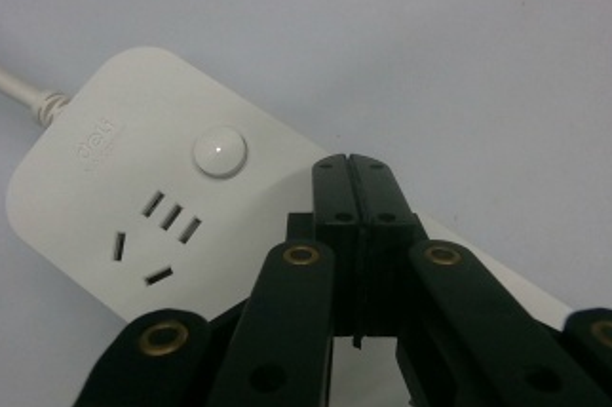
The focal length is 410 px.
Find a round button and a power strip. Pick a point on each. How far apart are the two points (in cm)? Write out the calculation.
Round button: pixel (219, 147), depth: about 11.4 cm
Power strip: pixel (160, 181), depth: about 11.4 cm
Offset across the image: about 1.9 cm
Depth offset = 11.4 - 11.4 = 0.0 cm
Distance = sqrt(offset across the image^2 + depth offset^2) = sqrt(1.9^2 + 0.0^2) = 1.9 cm
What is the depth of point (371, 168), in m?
0.107
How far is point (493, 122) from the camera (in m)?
0.147
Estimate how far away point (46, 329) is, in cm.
13.7
